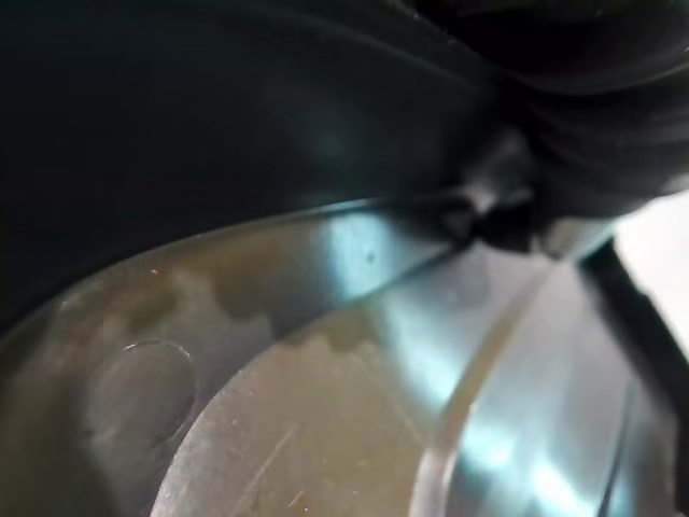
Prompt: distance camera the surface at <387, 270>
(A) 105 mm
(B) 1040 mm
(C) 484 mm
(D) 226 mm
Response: (A) 105 mm

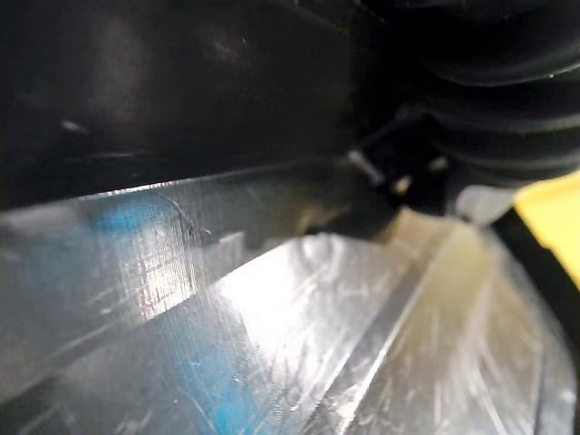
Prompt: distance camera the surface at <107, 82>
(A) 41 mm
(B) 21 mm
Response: (A) 41 mm

